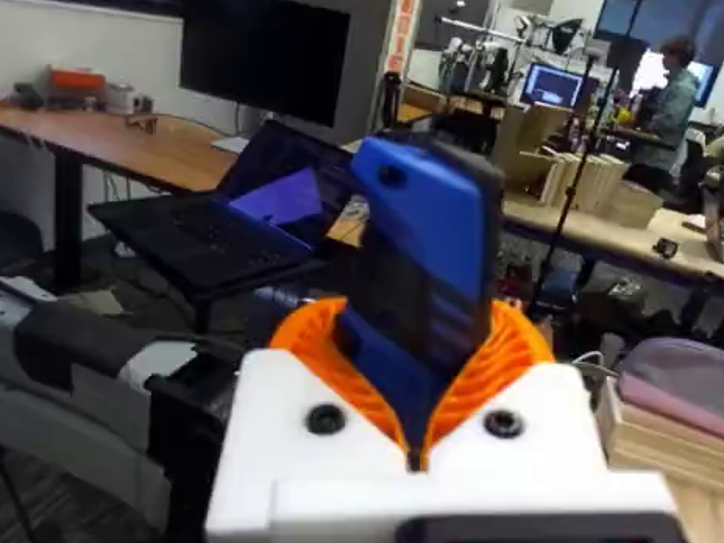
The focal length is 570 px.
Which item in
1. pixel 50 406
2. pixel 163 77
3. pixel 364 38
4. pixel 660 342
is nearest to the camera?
pixel 50 406

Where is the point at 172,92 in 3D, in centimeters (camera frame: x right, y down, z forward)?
(-76.9, -73.0, 237.1)

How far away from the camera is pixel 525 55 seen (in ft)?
13.839

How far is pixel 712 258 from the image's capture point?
1.537 metres

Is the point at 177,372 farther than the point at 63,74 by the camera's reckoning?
No

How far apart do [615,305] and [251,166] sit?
1.449 metres

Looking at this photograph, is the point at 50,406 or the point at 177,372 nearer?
the point at 177,372

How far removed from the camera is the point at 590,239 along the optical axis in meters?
1.502

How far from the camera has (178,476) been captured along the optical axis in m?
0.361

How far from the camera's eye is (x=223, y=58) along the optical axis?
1.756m

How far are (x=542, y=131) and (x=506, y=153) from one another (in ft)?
0.438

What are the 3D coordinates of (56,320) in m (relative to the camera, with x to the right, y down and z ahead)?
(-0.196, 0.032, 0.382)

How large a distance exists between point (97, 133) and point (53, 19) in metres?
0.471

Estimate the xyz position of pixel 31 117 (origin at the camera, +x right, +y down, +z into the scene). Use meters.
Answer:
(-0.947, -0.444, 1.703)

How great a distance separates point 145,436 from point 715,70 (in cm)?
552.3

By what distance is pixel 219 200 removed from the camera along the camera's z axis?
1.103 metres

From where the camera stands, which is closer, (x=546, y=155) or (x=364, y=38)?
(x=546, y=155)

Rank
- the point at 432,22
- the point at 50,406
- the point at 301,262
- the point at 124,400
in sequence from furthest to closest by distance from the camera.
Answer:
the point at 432,22, the point at 301,262, the point at 50,406, the point at 124,400

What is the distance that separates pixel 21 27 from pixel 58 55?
143 mm

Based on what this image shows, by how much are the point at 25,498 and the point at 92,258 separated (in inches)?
43.05

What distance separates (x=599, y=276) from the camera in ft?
7.500

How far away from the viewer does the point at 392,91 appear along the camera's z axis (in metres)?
2.722

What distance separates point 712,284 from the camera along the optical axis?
1409mm
